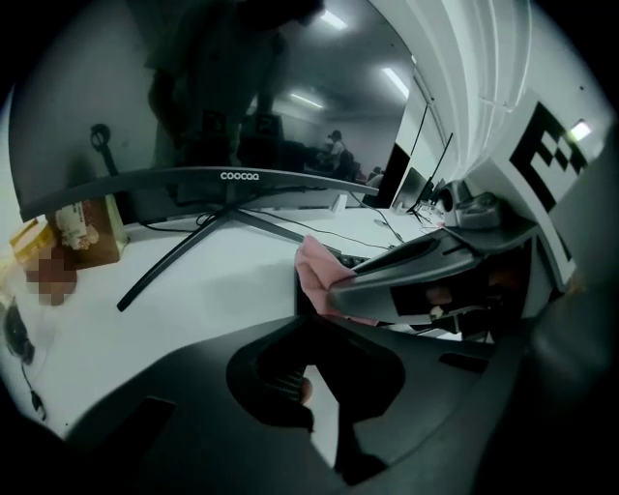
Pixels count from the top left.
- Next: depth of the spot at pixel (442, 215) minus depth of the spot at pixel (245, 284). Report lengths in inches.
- 56.7 inches.
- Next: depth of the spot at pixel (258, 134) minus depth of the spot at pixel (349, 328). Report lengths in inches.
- 2.1 inches.
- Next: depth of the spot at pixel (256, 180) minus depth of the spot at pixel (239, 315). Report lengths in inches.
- 1.1 inches.
